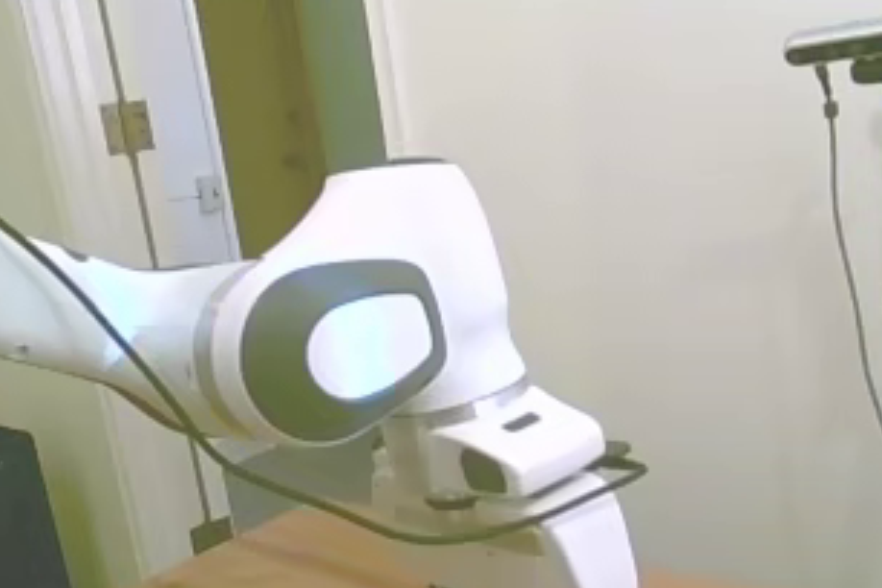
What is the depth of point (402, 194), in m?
0.58
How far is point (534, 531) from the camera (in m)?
0.60
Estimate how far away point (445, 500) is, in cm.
63.4
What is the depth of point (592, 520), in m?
0.58
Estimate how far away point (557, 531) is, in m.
0.57
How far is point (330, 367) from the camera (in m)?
0.54
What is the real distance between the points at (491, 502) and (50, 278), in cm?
25.1
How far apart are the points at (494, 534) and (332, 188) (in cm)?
20.8
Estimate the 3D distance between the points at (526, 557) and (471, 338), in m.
0.12
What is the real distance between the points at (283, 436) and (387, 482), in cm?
16.3
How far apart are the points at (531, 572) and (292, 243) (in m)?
0.21
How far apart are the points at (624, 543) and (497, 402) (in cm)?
10.0
